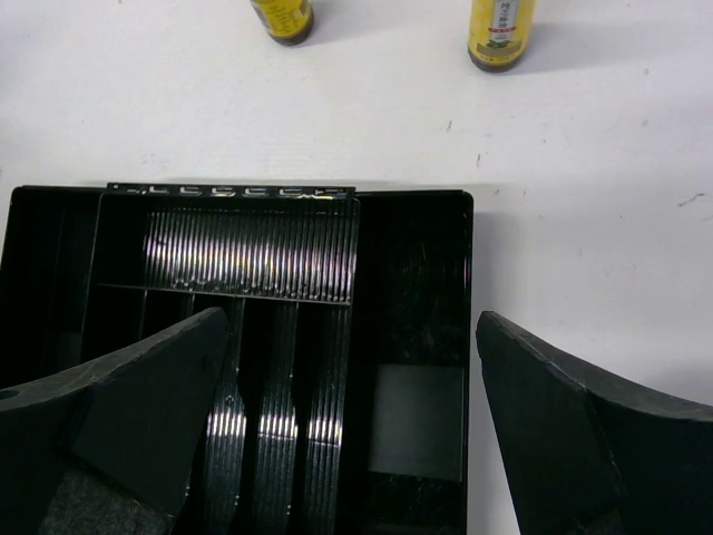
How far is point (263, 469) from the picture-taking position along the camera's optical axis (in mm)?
338

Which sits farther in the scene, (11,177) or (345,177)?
(11,177)

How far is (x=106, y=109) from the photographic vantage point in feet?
1.336

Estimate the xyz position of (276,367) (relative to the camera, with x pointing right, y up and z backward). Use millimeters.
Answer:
(-70, -80, -343)

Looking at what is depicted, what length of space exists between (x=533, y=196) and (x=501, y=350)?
0.239 m

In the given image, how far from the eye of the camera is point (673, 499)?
0.057 meters

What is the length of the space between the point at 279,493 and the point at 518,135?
33.1 centimetres

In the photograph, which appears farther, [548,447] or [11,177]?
[11,177]

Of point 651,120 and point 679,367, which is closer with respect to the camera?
point 679,367

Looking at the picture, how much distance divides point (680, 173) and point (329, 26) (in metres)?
0.300

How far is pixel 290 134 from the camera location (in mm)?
371

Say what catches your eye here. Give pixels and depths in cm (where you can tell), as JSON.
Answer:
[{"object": "yellow bottles", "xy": [283, 17]}, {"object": "tray", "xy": [413, 279], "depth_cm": 33.7}]

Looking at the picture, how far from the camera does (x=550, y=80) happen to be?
0.337 meters

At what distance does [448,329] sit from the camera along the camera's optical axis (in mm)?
328

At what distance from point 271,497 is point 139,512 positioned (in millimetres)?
271

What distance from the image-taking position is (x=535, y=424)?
0.097 metres

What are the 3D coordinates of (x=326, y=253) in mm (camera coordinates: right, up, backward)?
(-30, 9, -344)

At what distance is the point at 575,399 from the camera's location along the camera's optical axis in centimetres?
7.8
